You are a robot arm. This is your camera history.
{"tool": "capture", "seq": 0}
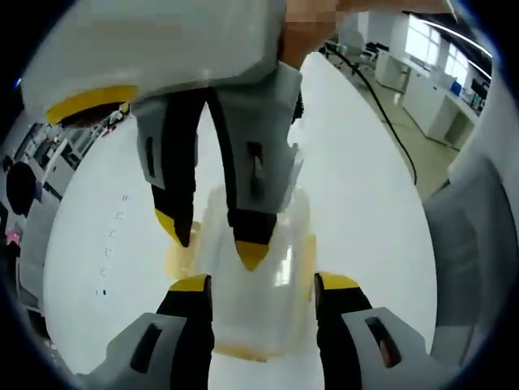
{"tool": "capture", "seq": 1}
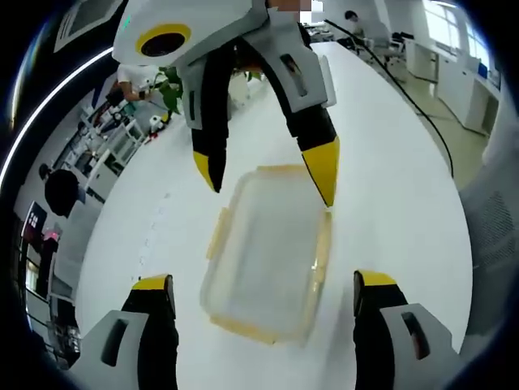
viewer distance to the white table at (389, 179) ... 21.2 cm
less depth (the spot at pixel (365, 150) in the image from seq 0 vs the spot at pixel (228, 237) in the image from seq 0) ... the spot at pixel (228, 237) in the image from seq 0
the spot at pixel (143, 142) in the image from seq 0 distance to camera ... 8.5 cm
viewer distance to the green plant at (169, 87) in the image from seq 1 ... 37.7 cm
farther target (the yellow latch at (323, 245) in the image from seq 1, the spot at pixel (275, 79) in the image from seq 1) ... the yellow latch at (323, 245) in the image from seq 1
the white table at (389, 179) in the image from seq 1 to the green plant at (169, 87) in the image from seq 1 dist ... 57.8 cm
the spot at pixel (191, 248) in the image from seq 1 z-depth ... 26.3 cm
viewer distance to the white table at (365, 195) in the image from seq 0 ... 24.5 cm
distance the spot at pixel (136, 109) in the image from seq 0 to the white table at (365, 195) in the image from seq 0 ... 30.0 cm
